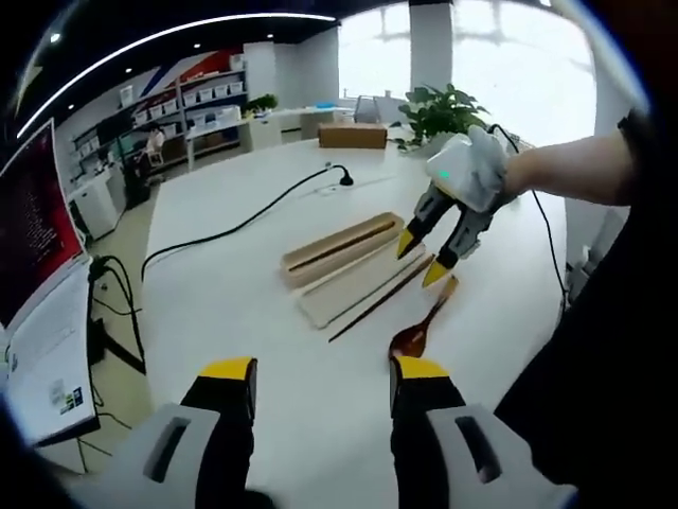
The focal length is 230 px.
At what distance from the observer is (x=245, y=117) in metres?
2.62

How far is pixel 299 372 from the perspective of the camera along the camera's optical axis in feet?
0.74

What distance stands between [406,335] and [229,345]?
8.57 inches

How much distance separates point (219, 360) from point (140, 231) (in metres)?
2.76

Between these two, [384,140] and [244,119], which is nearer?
[384,140]

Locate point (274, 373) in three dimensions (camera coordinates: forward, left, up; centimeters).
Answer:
(22.3, 6.4, -13.2)

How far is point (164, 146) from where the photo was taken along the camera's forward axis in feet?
11.12

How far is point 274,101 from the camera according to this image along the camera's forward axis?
8.851 ft

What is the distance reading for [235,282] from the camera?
0.33m

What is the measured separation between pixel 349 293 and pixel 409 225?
12.5 centimetres

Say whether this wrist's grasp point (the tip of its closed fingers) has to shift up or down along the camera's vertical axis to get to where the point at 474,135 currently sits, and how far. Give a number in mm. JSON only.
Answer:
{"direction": "up", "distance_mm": 155}

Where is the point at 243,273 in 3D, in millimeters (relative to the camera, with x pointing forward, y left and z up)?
(342, 142, -27)

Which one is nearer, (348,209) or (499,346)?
(499,346)

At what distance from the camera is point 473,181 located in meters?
0.16

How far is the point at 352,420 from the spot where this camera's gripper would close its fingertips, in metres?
0.13

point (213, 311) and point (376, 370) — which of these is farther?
point (213, 311)

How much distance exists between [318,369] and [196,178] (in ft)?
2.69

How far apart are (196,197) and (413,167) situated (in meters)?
0.73

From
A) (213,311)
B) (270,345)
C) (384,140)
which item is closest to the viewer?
(270,345)

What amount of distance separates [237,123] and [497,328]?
3.17 meters

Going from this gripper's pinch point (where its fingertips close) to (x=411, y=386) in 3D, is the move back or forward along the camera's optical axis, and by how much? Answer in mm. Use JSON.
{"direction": "back", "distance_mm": 49}

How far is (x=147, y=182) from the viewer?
113.79 inches

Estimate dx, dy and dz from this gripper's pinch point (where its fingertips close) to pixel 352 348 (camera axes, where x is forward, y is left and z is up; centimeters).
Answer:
(12.3, -2.7, -5.7)

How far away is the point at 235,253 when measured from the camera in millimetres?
377

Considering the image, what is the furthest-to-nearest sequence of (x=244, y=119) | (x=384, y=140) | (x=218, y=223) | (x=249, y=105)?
(x=249, y=105) > (x=244, y=119) > (x=384, y=140) > (x=218, y=223)

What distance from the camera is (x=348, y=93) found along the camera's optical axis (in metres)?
3.48

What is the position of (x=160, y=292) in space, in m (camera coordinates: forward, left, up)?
(0.306, 0.300, -0.062)
